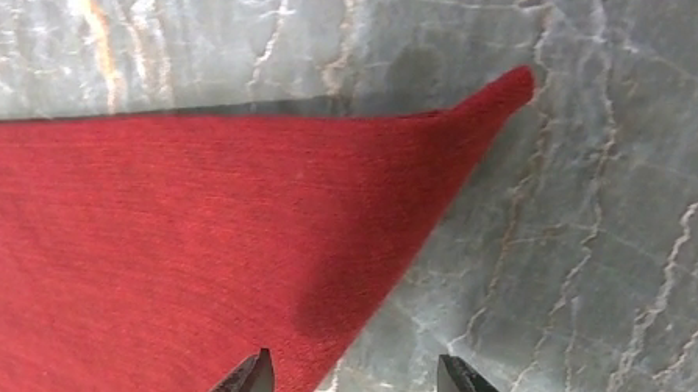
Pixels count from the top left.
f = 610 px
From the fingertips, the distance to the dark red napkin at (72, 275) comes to 16.6 centimetres.
